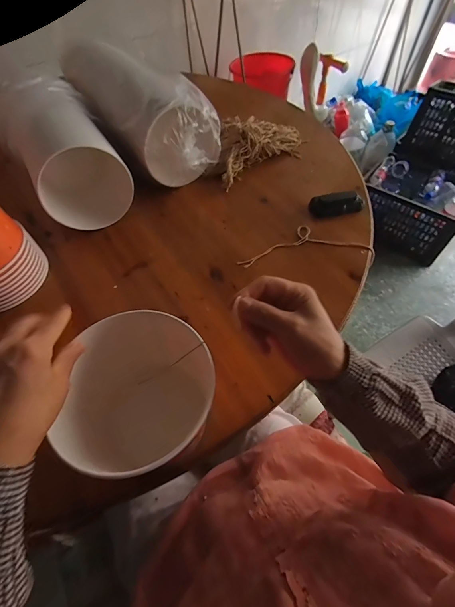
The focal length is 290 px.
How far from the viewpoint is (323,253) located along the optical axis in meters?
0.55

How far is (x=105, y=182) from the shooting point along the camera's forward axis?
21.60 inches

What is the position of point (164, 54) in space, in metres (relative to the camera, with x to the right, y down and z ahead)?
(-0.279, -1.096, 1.296)

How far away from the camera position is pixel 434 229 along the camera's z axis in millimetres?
1371

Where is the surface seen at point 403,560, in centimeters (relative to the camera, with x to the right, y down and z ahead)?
(13.6, 19.8, 22.7)

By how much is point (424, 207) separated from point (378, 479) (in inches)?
51.89

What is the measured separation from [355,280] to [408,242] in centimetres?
121.8

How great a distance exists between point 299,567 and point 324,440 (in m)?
0.25

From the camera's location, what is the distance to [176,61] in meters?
1.34

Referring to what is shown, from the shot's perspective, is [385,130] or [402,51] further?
[402,51]

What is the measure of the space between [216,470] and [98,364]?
1.048 feet

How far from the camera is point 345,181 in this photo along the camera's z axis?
0.68 metres

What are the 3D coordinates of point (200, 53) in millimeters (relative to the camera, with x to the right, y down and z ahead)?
(-129, -1182, 1391)

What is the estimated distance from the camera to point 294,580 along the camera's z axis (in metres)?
0.26

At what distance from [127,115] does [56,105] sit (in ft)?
0.42

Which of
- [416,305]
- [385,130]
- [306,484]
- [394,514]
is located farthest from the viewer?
[385,130]

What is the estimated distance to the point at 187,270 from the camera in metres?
0.54

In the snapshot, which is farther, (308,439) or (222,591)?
(308,439)

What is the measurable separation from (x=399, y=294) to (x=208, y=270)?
1.23 metres

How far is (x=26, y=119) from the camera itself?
561mm

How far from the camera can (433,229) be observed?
1.37 meters

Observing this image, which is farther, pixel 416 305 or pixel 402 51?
pixel 402 51

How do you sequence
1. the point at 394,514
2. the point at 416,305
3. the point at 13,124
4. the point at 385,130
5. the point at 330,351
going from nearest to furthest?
the point at 330,351
the point at 394,514
the point at 13,124
the point at 416,305
the point at 385,130
